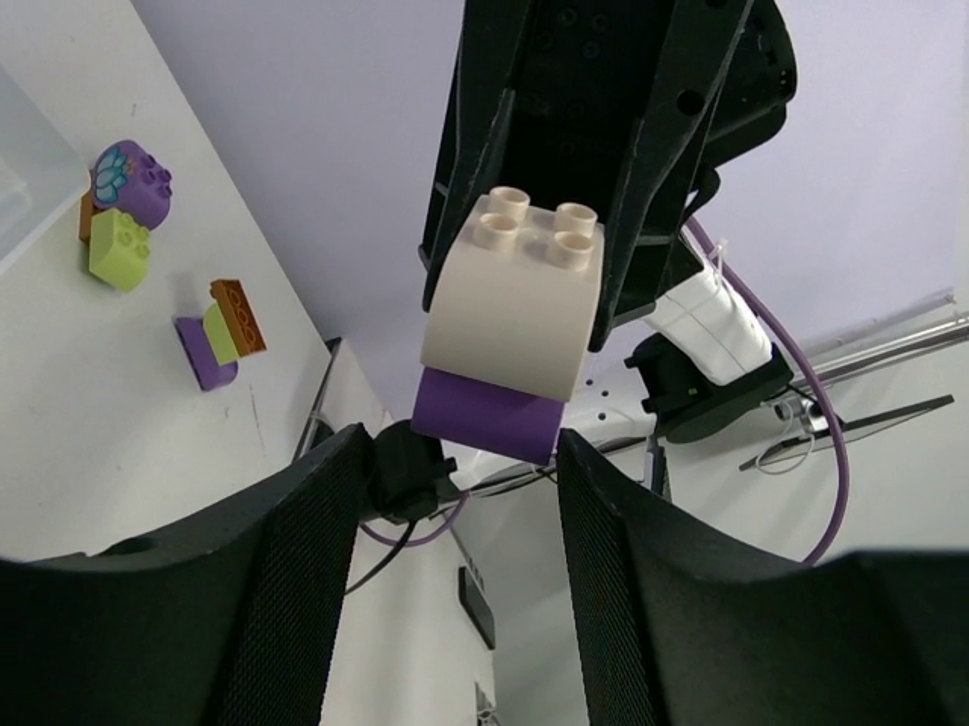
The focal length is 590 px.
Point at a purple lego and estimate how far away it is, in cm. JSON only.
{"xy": [485, 422], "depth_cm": 12.8}
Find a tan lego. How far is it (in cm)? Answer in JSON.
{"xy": [515, 303], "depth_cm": 11.6}
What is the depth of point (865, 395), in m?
0.94
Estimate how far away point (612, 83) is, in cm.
18.8
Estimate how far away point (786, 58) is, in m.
0.24
